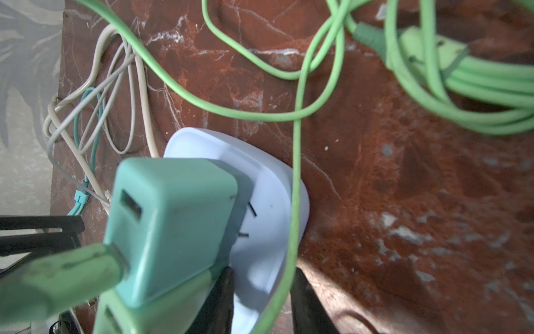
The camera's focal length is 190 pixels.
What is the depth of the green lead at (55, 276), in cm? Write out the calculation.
Physical span ≈ 1.4 cm
Opposite edges: (47, 256), (69, 308)
Span in pixels = √((69 - 47)² + (308 - 256)²) = 56 px
Distance from the camera = focal length · physical span / span in pixels = 190 · 1.4 / 56 = 4.8 cm
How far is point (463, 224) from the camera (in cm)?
7.5
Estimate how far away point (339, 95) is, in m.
0.096
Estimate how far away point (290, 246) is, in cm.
7.9
